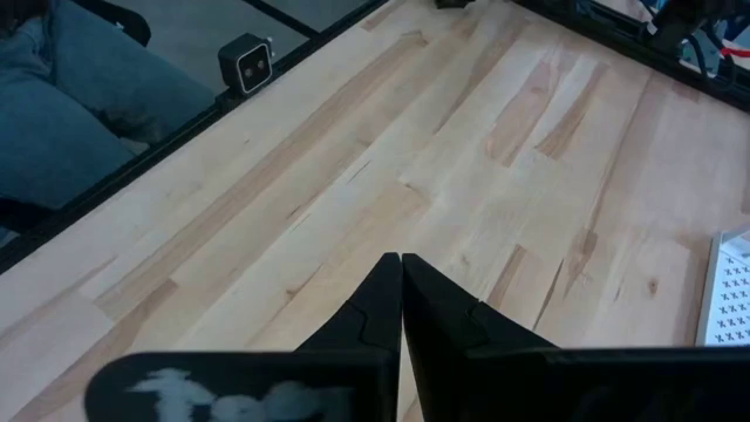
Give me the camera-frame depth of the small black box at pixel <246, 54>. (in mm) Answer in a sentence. Along the camera's viewing axis, the small black box at pixel <246, 54> is 378 millimeters out.
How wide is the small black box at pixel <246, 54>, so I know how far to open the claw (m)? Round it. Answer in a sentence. Side to side, the width of the small black box at pixel <246, 54> is about 0.05 meters.
